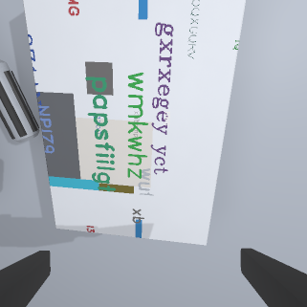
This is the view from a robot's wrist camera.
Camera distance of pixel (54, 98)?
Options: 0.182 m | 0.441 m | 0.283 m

0.182 m

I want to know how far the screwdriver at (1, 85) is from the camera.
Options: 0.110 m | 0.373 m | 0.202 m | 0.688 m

0.202 m

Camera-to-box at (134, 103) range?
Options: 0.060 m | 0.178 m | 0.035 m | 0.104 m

0.178 m

